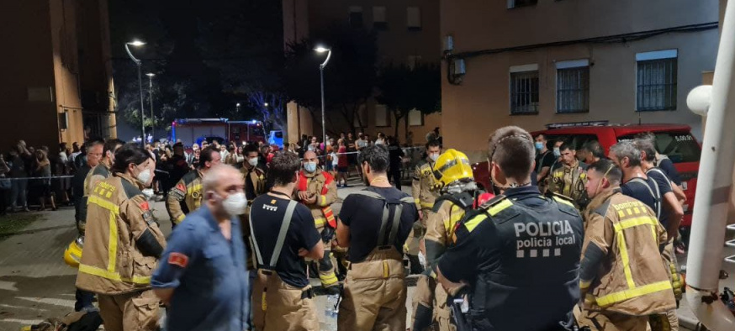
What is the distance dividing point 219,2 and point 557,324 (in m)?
57.6

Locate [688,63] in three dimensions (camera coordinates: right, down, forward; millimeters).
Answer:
(8067, -2569, 14427)

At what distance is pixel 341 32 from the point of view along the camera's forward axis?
116 feet

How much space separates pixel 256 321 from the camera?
4.59m

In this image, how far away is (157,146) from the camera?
25.2 meters

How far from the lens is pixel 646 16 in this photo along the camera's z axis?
599 inches

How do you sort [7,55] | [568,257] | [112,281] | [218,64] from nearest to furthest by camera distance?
[568,257]
[112,281]
[7,55]
[218,64]

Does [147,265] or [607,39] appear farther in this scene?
[607,39]

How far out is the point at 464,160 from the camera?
4.42 meters

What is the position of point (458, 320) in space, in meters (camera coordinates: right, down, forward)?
(0.51, 0.86, 3.22)

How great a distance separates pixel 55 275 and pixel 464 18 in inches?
590

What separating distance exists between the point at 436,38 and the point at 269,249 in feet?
112

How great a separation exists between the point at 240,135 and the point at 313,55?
7985mm

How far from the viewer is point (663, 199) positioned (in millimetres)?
5528

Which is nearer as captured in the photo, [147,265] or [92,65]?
[147,265]

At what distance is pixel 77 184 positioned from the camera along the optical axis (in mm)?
7287

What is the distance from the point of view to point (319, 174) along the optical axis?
8142mm

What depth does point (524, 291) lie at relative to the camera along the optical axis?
2.87 metres

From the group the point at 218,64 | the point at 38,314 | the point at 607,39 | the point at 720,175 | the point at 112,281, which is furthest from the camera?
the point at 218,64

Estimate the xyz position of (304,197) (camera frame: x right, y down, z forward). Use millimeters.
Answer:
(-826, 410, 7545)

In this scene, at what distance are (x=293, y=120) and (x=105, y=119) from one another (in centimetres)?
1167

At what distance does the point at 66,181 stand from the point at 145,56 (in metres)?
44.8

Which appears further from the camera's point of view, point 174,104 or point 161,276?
point 174,104
